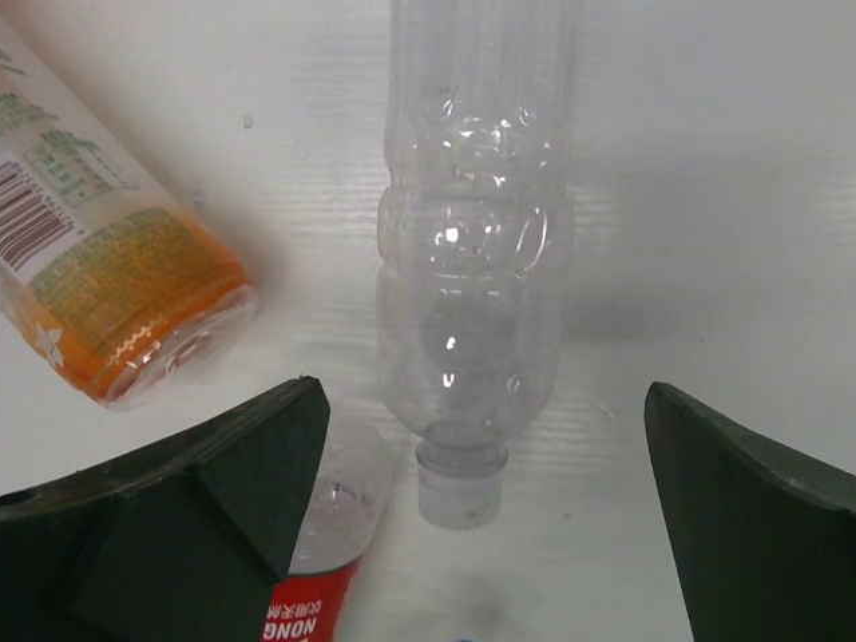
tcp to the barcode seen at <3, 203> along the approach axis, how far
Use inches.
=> Approx. 2.0 in.
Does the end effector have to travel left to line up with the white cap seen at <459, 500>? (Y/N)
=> Y.
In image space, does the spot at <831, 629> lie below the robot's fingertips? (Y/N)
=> Y.
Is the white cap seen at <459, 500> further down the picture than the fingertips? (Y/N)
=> Y.
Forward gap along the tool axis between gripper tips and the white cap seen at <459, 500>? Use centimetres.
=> Approx. 1.6 cm.
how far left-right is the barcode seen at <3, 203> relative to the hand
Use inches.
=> Left 5.6 in.
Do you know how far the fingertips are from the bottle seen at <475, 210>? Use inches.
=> Approx. 3.8 in.
